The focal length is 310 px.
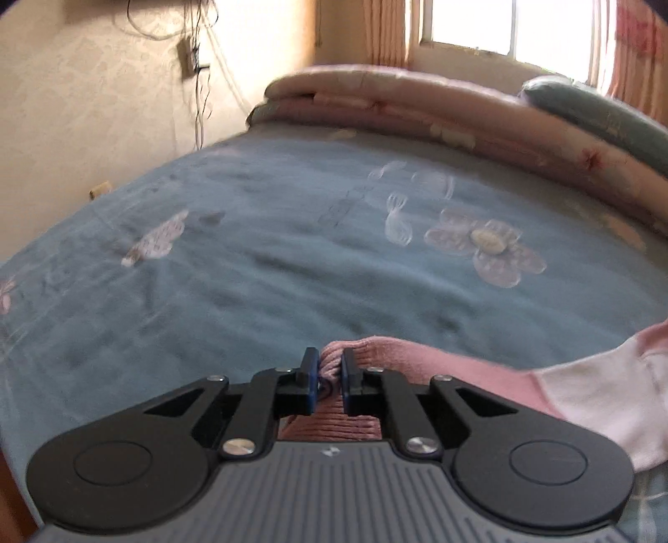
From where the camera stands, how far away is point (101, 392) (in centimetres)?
20.8

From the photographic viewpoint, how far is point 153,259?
35.1cm

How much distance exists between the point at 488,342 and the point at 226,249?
1.014 ft

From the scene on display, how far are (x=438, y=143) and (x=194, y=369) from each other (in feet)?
2.591

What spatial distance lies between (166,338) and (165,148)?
4.119 feet

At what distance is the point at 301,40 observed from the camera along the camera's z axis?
1621mm

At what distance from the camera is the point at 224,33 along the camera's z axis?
112.2cm

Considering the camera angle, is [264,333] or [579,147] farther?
[579,147]

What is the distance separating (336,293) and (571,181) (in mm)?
738

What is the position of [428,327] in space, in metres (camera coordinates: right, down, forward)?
(0.091, 0.044, 0.274)

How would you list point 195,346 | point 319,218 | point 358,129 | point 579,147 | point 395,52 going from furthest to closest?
point 395,52 > point 358,129 > point 579,147 > point 319,218 > point 195,346

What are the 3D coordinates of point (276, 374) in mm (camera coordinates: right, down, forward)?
(-18, 32, 100)

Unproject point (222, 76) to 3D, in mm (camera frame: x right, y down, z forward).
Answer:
(-543, -1029, 1252)

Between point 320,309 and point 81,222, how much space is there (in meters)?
0.499

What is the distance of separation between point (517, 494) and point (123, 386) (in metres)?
0.284

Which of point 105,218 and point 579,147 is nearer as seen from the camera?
point 105,218

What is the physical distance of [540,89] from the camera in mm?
581

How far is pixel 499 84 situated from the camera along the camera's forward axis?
5.375 ft

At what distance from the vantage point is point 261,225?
40.6 cm

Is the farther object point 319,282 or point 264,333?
point 319,282

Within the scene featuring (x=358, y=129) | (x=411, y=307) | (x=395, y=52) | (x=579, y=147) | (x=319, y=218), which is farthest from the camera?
(x=395, y=52)

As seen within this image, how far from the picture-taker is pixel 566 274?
1.104 ft

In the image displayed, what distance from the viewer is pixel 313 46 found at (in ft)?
5.744
